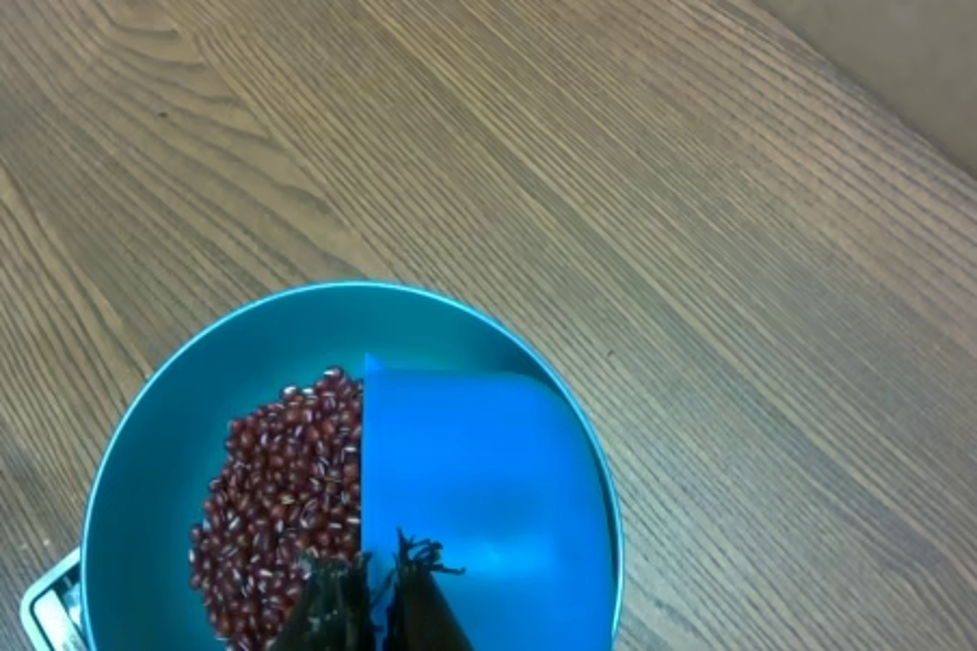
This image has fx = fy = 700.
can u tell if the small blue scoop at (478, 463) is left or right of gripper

right

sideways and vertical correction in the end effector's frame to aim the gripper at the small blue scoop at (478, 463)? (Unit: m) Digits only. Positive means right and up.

[0.023, -0.036]

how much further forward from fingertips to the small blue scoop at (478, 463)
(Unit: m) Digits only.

0.085

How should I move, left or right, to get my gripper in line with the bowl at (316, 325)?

left

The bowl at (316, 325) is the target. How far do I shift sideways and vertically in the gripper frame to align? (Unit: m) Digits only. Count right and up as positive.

[-0.028, -0.029]

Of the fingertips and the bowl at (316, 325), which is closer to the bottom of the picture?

The fingertips.

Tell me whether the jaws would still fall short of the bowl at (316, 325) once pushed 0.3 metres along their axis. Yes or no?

No.

